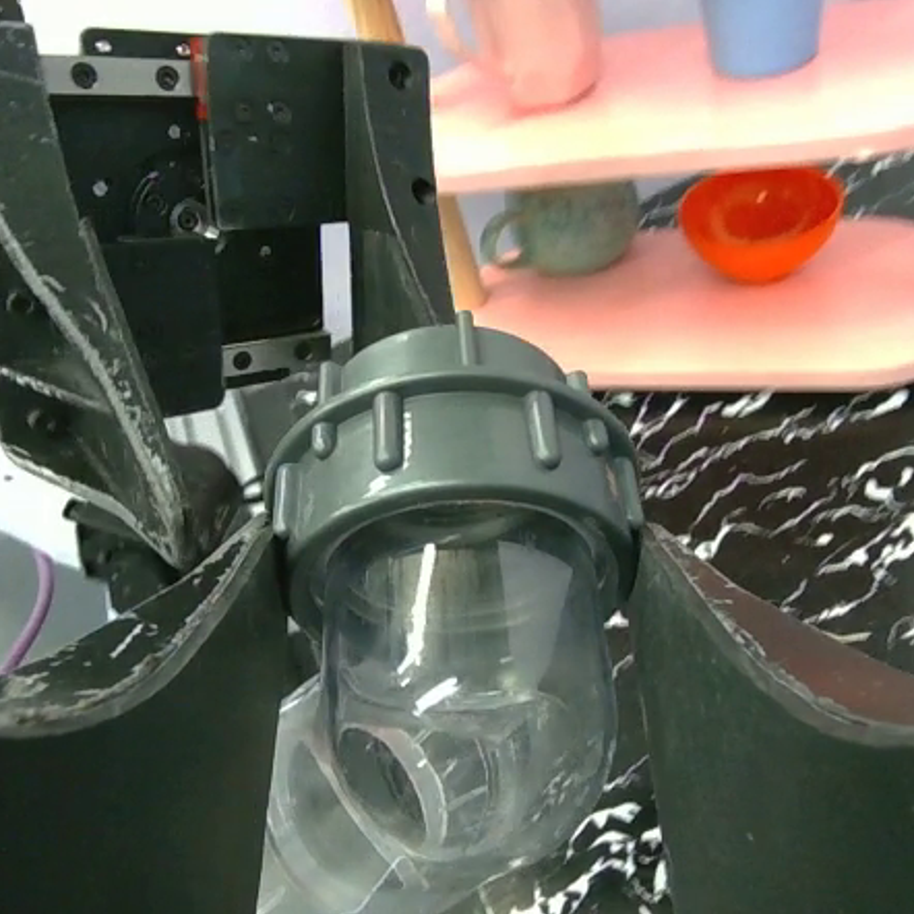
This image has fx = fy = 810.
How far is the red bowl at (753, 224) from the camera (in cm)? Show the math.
Actual size ≈ 10.2 cm
Edges: (684, 231), (836, 221)
Apparent size = √((836 - 684)² + (231 - 221)²) = 152 px
Depth = focal length · actual size / apparent size = 810 · 10.2 / 152 = 54.4 cm
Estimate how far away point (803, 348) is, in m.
0.540
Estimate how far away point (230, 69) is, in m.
0.206
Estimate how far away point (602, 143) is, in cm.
46.3
